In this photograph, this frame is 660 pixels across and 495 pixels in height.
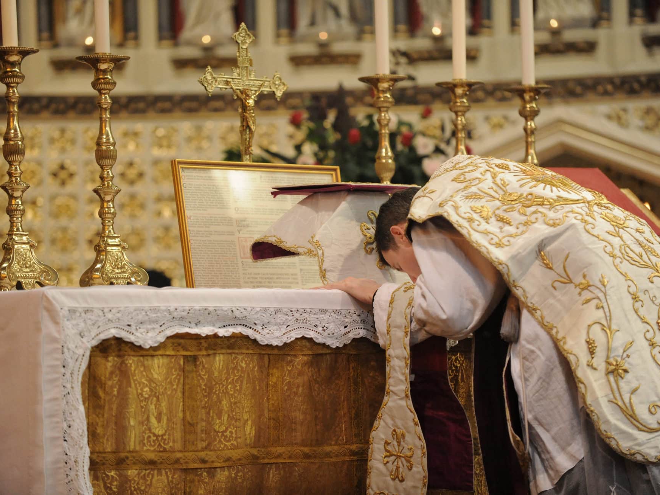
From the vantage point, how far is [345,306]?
5.62 metres

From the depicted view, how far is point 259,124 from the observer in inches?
532

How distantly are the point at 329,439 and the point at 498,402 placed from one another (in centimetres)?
58

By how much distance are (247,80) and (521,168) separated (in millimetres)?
1430

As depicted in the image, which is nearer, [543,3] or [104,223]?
[104,223]

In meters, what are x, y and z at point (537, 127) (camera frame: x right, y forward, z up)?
(1.40, 13.51, 0.81)

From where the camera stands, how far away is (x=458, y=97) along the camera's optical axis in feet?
24.0

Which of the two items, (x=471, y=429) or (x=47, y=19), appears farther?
(x=47, y=19)

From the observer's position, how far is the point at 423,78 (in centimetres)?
1346

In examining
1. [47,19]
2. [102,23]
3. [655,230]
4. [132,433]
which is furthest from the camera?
[47,19]

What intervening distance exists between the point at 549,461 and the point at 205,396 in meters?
0.91

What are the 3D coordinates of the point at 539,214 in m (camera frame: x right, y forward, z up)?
(0.56, 5.40, 0.09)

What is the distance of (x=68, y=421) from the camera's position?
191 inches

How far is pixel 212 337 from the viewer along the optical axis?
5.30m

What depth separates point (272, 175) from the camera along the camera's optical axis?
6.81m

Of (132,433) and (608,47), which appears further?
(608,47)

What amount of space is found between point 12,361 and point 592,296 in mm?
1453

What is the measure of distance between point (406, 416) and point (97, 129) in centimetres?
821

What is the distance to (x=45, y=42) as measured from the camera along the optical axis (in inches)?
522

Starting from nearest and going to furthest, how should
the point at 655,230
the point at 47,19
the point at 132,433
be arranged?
the point at 132,433, the point at 655,230, the point at 47,19

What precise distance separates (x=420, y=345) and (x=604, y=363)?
891 mm

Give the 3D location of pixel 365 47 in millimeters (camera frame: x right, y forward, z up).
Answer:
(239, 13616, 1358)

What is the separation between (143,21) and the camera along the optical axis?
13420 mm
